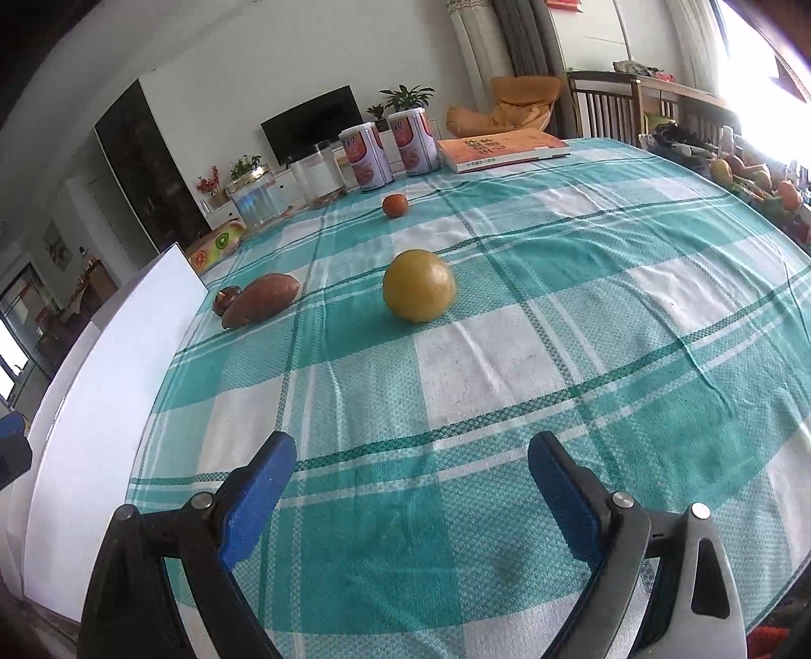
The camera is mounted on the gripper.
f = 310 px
Q1. With respect to the camera, is the orange book moved farther or closer when it's brought to the yellow fruit at pixel (x=418, y=282)?
A1. Closer

Q2. From this view, does the yellow fruit at pixel (x=418, y=282) appear narrower than 98 mm?
A2. Yes

Q3. Toward the yellow fruit at pixel (x=418, y=282) in the image: is the orange book moved up or down?
A3. Down

